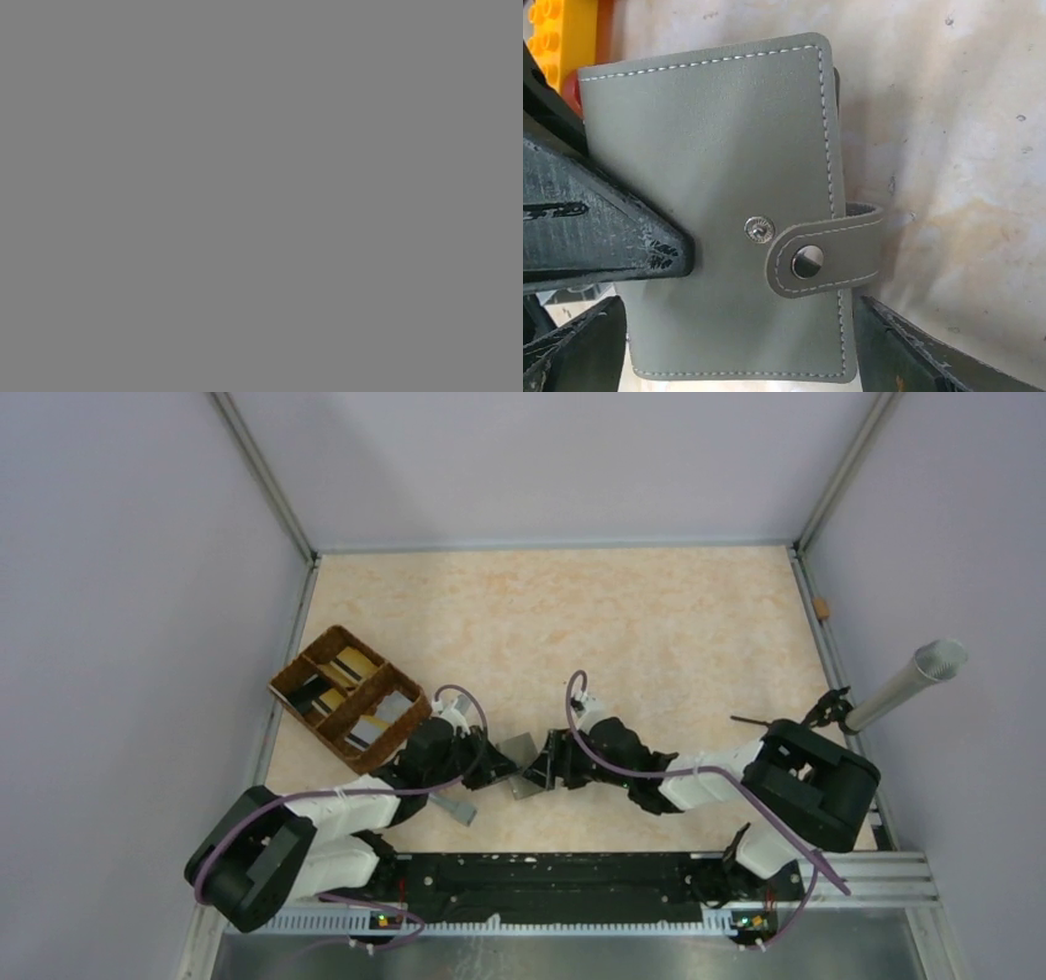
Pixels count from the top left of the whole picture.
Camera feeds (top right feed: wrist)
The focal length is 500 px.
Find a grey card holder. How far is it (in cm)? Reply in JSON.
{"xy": [726, 155], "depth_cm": 14.0}
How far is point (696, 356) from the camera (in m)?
0.161
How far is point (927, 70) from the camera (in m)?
0.148
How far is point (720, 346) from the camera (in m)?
0.157
